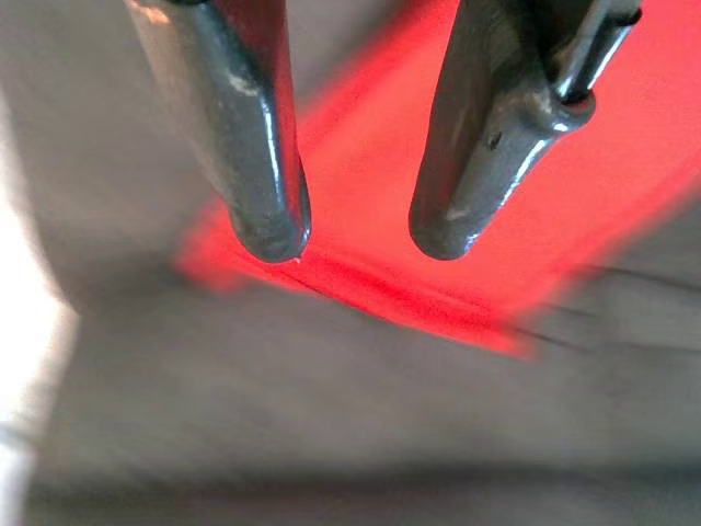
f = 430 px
Work out how far the spot at pixel (107, 171) is from the camera's viewpoint.
Answer: 31.1 cm.
What's the distance from my viewpoint to the spot at pixel (265, 240)?
Answer: 8.8 cm.
Could you check if the spot at pixel (437, 227) is closer to the camera than 20 cm? Answer yes or no.
Answer: Yes.
Depth to the spot at pixel (462, 248), please.
Answer: 9.5 cm.
Give me the range from the camera to the spot at pixel (435, 241).
Answer: 8.9 cm.
What is the distance between the camera and the spot at pixel (506, 54)?
Answer: 5.7 cm.
